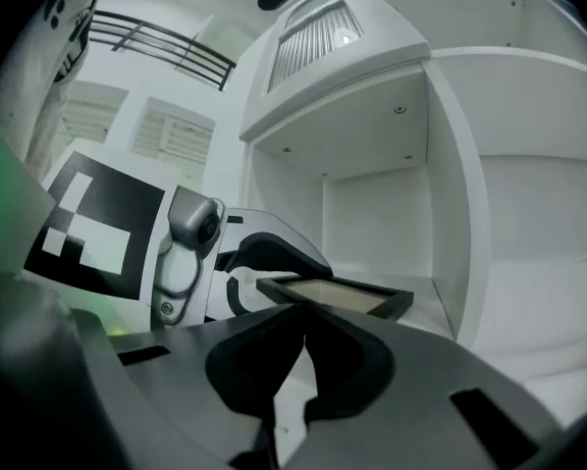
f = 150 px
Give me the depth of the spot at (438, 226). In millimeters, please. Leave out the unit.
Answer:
181
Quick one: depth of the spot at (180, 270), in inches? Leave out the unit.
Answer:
2.8
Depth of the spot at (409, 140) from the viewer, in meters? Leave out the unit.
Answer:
0.179
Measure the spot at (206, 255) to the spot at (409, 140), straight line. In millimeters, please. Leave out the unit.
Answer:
299
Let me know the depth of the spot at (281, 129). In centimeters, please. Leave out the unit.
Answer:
20.0
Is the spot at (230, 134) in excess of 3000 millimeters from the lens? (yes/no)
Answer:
No.
